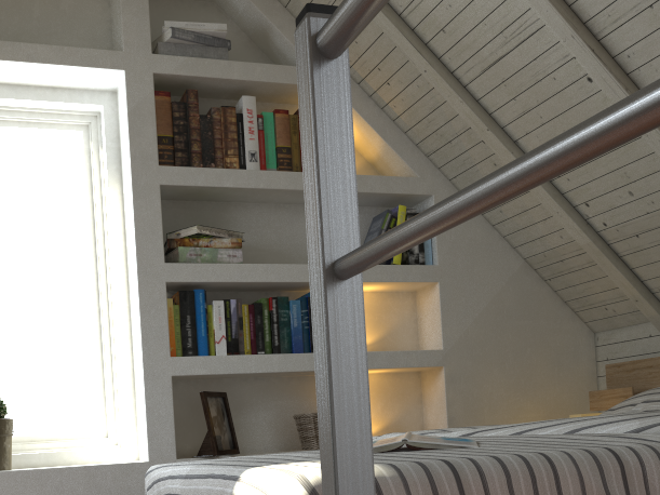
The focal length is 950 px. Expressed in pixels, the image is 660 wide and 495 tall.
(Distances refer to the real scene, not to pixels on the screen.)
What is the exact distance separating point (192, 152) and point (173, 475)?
1.45 metres

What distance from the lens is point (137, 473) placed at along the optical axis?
3122 mm

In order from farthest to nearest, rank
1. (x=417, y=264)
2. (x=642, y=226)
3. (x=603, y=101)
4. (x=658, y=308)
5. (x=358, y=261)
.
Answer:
(x=417, y=264) → (x=658, y=308) → (x=642, y=226) → (x=603, y=101) → (x=358, y=261)

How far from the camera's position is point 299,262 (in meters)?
3.69

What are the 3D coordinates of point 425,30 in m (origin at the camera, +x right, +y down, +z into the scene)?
(0.30, -0.67, 3.21)

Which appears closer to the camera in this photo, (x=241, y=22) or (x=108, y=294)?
(x=108, y=294)

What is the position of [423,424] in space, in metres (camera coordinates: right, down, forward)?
(0.37, 0.70, 3.73)

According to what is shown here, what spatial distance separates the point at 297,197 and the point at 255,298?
406 millimetres

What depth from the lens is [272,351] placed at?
3.41 metres

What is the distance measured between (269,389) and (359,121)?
1056 mm

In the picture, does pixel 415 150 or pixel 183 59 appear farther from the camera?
pixel 415 150

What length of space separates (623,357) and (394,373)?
0.89m

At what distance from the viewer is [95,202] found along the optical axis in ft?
11.7

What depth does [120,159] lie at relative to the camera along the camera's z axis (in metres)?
3.54

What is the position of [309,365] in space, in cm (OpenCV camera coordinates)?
(-7, 42, 341)

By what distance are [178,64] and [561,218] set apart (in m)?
1.42

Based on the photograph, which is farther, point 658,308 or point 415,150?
point 415,150

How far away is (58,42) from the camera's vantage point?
355cm

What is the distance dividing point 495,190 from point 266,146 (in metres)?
3.11

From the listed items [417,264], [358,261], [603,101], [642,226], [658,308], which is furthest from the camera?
[417,264]

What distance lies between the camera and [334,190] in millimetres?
734

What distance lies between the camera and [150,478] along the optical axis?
103 inches

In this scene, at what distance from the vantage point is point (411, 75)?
11.2ft
